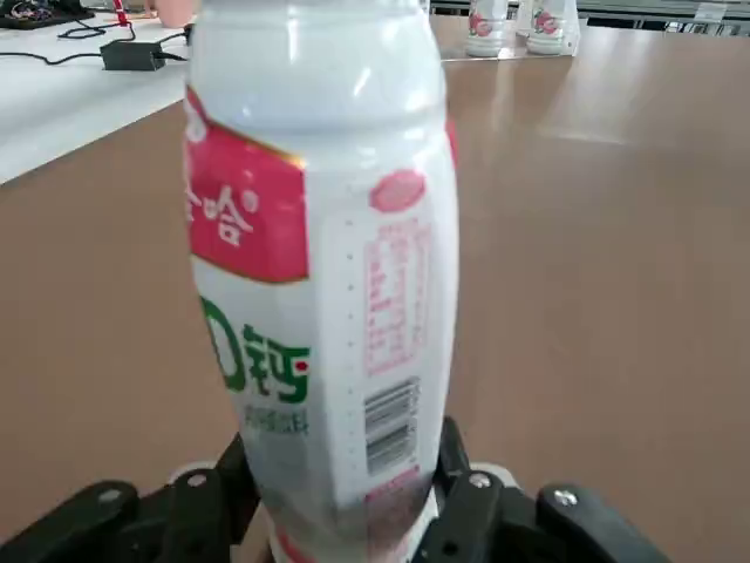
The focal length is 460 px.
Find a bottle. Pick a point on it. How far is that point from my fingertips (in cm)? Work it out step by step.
Where the fingertips would meet: pixel (353, 435), depth ≈ 15.6 cm
Bottle: pixel (321, 176), depth ≈ 6.8 cm
Forward = object depth − fingertip depth = 6.8 − 15.6 = -8.8 cm
Right of the fingertips ≈ 0.0 cm
Down from the fingertips ≈ -6.7 cm
Straight-line distance = √(forward² + right² + down²) = √((-8.8)² + 0.0² + (-6.7)²) = 11.1 cm
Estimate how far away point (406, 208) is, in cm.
7.4
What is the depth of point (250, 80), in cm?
6.6
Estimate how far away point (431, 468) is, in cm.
12.0
